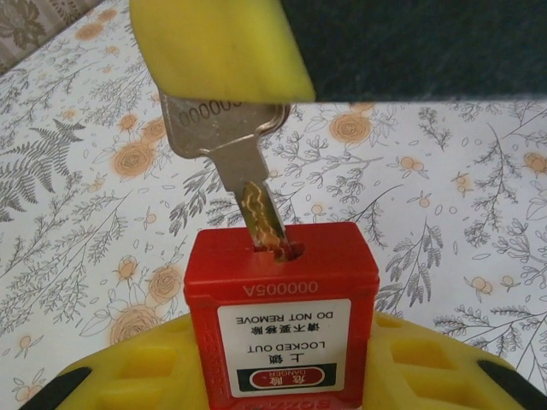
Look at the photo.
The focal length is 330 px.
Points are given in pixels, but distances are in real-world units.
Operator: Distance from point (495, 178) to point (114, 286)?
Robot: 332 mm
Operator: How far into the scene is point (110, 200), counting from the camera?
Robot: 316 mm
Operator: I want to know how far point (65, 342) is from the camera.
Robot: 253 mm
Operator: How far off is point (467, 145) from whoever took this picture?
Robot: 301 mm
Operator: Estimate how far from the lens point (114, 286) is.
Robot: 271 mm
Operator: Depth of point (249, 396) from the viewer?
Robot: 76 mm
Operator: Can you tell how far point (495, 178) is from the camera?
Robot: 281 mm
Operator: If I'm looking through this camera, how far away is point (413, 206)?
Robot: 277 mm
